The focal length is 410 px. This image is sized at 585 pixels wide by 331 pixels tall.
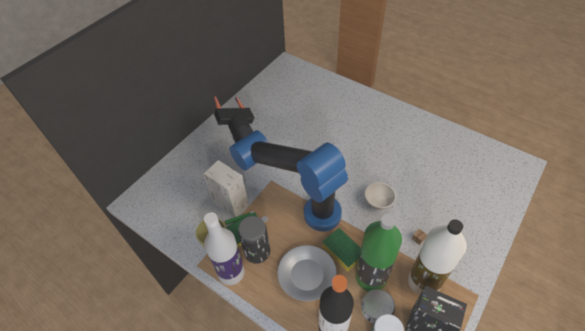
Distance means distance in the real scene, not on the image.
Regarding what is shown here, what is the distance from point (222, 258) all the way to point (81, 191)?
163.7 cm

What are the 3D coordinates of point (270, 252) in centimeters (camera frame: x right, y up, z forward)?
(-6.5, -25.3, 117.5)

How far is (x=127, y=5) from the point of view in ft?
3.45

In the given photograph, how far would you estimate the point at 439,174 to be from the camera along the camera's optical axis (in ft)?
4.38

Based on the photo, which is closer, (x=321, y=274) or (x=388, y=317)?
(x=388, y=317)

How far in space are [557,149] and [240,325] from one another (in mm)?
2007

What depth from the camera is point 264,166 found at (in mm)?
1383

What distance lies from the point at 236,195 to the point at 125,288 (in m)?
1.08

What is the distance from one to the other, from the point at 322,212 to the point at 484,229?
48.9 centimetres

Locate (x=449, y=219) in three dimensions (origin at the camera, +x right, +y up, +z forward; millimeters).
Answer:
(477, -165, 1232)

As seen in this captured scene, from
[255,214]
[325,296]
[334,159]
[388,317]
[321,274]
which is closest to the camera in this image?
[325,296]

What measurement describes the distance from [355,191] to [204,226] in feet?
1.60

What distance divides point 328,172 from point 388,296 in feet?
1.18

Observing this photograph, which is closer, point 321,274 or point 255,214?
point 321,274

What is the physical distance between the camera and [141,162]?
52.83 inches

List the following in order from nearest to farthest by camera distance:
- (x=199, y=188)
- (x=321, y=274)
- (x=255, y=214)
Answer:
1. (x=321, y=274)
2. (x=255, y=214)
3. (x=199, y=188)

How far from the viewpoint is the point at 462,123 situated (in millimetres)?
2492

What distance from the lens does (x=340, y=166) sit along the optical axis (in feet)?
3.46

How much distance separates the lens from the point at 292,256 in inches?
45.71

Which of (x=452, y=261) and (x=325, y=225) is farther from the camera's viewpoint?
(x=325, y=225)

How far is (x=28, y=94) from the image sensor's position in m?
0.94

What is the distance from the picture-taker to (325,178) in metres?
1.03

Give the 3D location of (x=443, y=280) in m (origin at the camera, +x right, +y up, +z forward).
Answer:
(0.376, -0.285, 1.006)
